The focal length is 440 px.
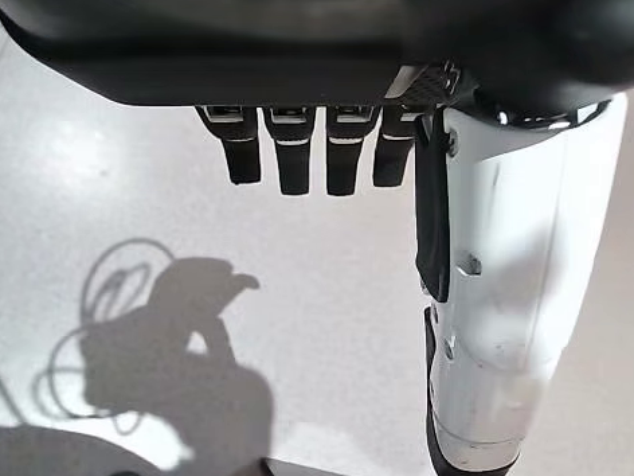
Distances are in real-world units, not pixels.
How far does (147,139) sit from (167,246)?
14.0 cm

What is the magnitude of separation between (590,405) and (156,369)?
2.122 feet

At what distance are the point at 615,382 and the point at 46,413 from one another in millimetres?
808

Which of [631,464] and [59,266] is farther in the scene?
[631,464]

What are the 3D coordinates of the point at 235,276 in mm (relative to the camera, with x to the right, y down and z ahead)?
(-103, 47, 548)

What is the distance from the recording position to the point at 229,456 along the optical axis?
1.643 ft

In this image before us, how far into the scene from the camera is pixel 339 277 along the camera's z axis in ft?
1.944

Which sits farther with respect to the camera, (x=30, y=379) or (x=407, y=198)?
(x=407, y=198)

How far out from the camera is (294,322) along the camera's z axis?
1.840 ft

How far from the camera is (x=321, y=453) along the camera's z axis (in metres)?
0.535

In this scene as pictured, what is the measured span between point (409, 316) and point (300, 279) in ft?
0.545

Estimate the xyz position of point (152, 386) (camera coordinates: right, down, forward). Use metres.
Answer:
(-0.183, 0.164, 0.492)

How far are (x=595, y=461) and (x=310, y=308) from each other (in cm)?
50.5

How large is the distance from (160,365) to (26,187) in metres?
0.252

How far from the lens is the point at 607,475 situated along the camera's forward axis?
2.193ft

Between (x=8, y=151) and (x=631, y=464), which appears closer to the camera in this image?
(x=8, y=151)

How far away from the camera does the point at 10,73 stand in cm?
51.1

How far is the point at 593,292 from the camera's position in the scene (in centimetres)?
74.3

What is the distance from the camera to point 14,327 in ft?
1.518

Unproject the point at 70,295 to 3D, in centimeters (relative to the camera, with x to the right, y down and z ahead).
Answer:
(-27.2, 6.2, 48.6)

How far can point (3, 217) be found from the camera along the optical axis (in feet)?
1.577
